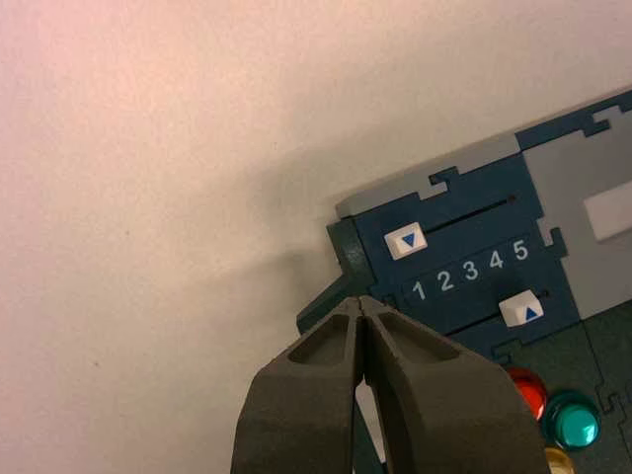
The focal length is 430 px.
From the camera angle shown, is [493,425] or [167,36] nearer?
[493,425]

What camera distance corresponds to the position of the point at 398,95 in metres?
0.311

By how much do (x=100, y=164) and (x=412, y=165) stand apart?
0.221 metres

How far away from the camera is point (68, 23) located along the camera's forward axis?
0.303 m

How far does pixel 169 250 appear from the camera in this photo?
1.004 feet

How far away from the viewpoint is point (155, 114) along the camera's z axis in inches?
12.02

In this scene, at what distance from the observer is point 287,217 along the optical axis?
0.308 meters

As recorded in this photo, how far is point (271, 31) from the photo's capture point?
30.8 centimetres

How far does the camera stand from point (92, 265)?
0.304 metres

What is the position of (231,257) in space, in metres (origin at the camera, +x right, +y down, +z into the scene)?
(-0.060, 0.015, 0.307)

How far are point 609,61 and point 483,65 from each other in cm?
10.0

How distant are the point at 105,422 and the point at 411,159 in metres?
0.289

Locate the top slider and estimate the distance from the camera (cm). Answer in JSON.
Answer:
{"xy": [407, 240], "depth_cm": 21.0}

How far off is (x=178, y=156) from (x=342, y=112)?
0.396 ft

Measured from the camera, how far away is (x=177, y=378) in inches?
12.07

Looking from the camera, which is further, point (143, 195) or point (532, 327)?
point (143, 195)

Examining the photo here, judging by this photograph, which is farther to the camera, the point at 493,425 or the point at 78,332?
the point at 78,332

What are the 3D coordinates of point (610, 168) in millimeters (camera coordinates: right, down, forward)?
(163, -38, 229)
